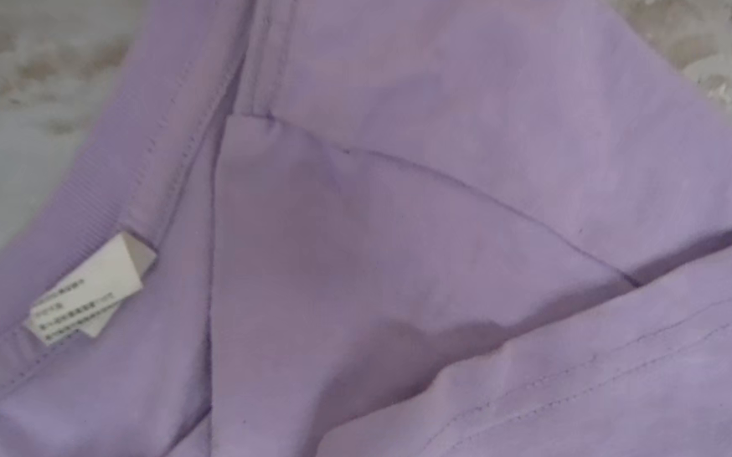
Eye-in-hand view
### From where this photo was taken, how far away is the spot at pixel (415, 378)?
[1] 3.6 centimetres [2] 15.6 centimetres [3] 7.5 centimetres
[2]

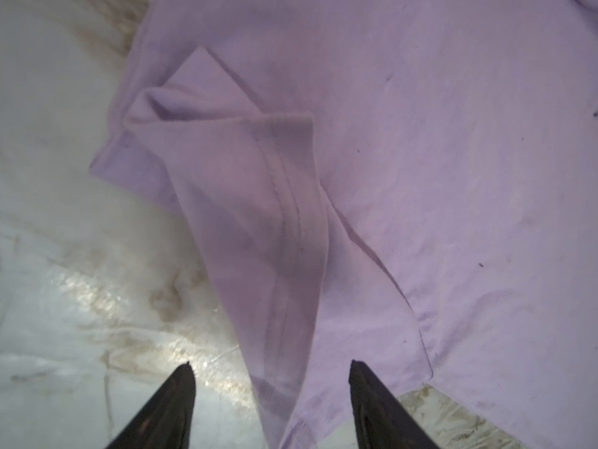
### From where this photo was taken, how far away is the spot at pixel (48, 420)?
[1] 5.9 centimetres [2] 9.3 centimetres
[2]

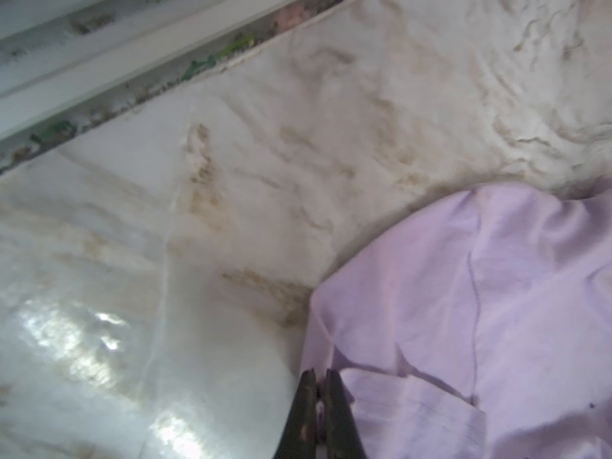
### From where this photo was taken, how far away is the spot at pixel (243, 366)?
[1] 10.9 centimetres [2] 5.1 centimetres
[1]

